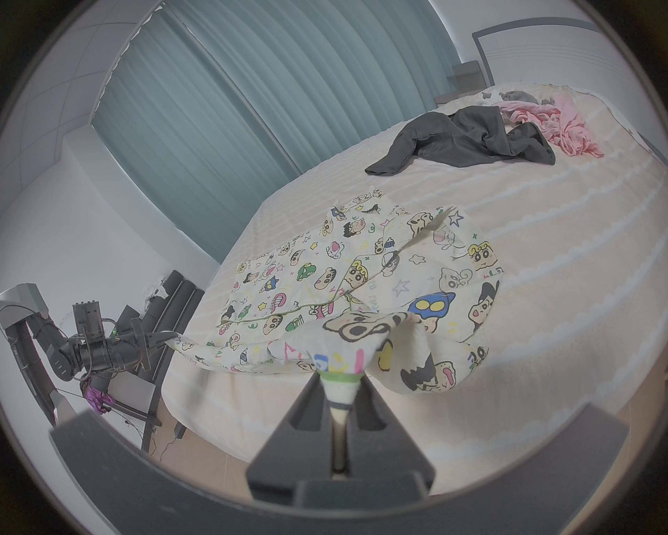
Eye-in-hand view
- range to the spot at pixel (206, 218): 69.2 inches
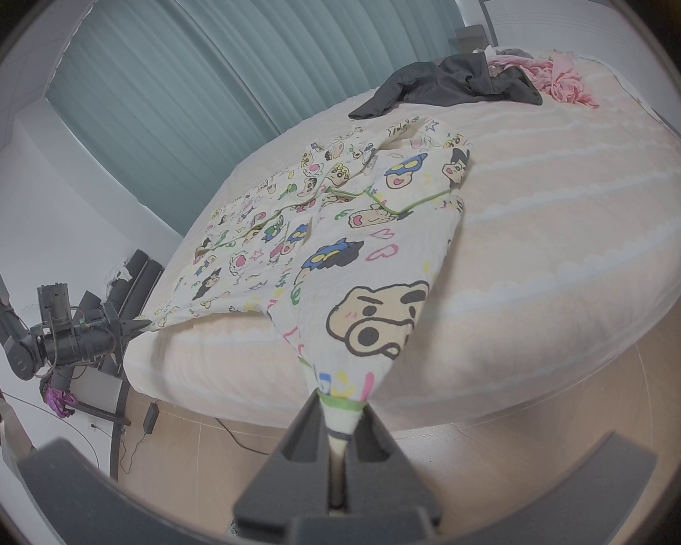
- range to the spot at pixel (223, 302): 8.3 inches
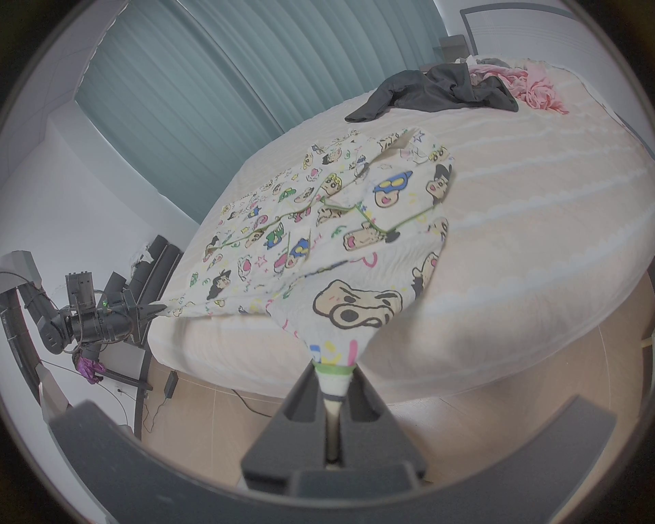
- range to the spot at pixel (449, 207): 6.7 inches
